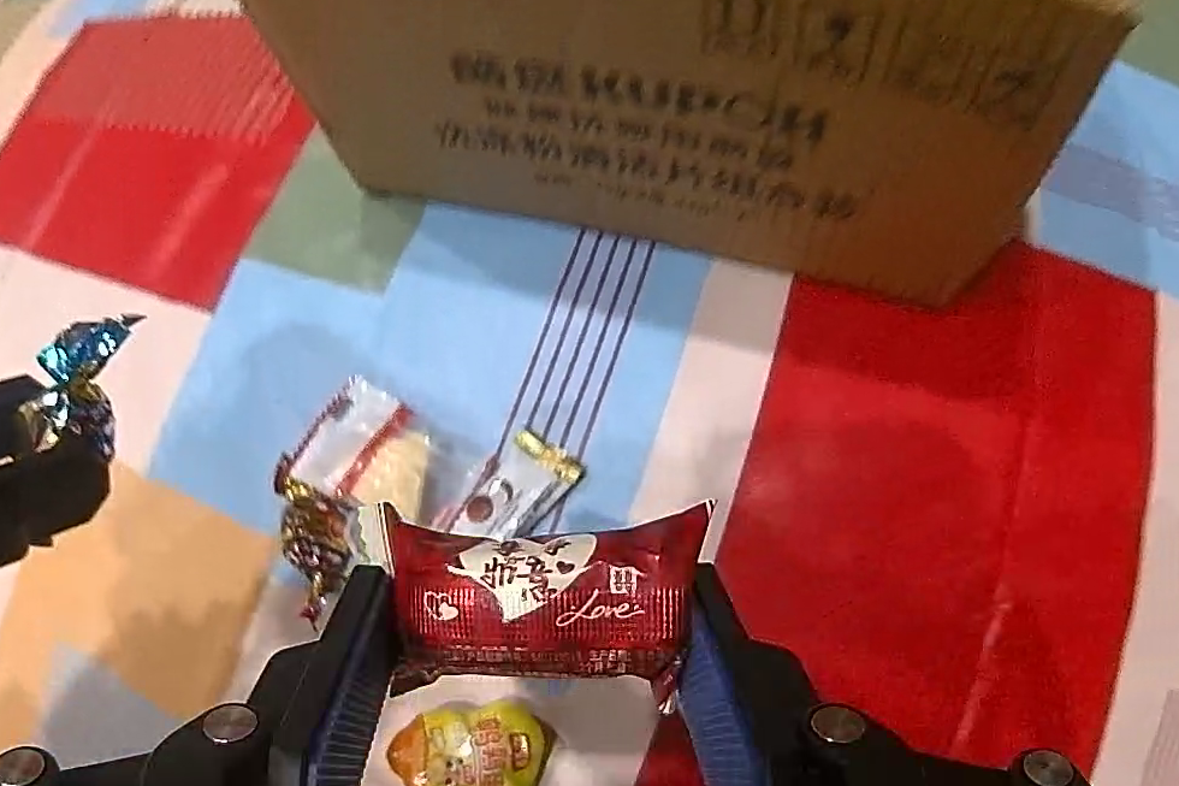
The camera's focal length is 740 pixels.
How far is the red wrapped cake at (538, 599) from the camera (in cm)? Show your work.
Actual size ~ 4.4 cm
Opposite edges: (395, 600), (689, 599)
Size in pixels = sqrt((689 - 395)**2 + (600 - 599)**2) = 294 px
Depth = focal length * actual size / size in pixels = 740 * 4.4 / 294 = 11.1 cm
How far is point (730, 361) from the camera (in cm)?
24.6
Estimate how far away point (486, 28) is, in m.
0.175
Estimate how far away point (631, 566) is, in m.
0.107
